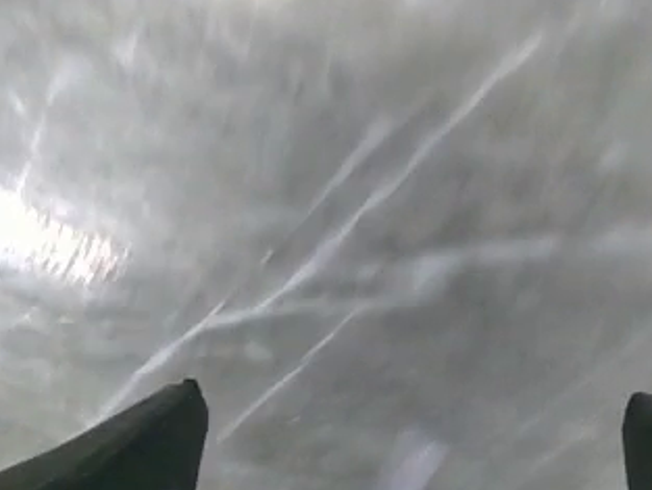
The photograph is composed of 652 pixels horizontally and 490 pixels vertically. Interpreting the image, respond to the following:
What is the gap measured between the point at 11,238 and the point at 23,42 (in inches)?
2.00

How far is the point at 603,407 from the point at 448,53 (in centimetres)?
12.5

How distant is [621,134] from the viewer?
23.9 cm

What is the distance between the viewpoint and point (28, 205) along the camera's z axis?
231mm

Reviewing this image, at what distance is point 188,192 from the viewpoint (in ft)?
0.765

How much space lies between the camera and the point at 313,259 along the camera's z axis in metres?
0.240

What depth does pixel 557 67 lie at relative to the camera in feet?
0.766

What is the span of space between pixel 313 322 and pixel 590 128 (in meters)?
0.101

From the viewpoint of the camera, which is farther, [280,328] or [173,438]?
[280,328]

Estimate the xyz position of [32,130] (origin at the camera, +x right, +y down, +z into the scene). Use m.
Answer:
(-0.075, -0.029, 0.227)

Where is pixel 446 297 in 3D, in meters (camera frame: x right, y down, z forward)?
(0.037, 0.016, 0.246)

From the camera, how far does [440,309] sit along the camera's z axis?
0.247m

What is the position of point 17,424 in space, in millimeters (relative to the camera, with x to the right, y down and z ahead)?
(-87, 52, 244)

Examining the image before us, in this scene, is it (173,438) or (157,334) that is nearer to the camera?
(173,438)

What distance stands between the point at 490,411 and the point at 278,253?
3.35 inches

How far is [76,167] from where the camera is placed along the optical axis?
23.0 cm

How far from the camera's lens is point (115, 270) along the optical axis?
23.6cm

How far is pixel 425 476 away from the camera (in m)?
0.259

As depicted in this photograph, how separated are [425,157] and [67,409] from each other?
12.6cm

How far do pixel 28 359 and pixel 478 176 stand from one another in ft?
0.452

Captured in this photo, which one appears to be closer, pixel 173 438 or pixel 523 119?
pixel 173 438
